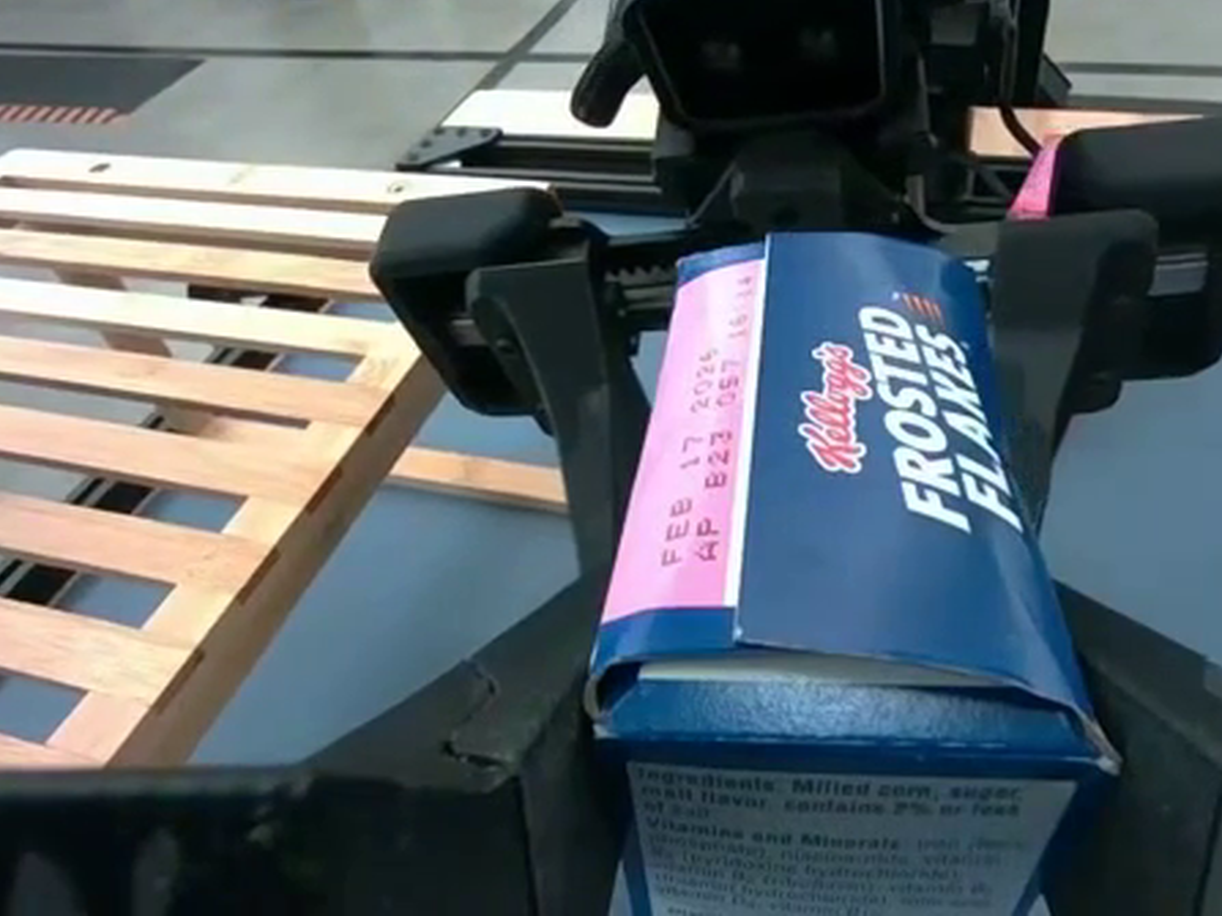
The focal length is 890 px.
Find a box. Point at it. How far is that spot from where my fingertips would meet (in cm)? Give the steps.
Where the fingertips would meet: pixel (811, 587), depth ≈ 11.0 cm
Box: pixel (846, 728), depth ≈ 7.0 cm
Ahead = object depth − fingertip depth = 7.0 − 11.0 = -4.0 cm
Right of the fingertips ≈ -0.1 cm
Down from the fingertips ≈ 0.4 cm
Distance = √(ahead² + right² + down²) = √((-4.0)² + (-0.1)² + 0.4²) = 4.0 cm
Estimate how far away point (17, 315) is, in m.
0.282
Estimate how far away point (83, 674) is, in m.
0.183
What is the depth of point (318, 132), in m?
2.643
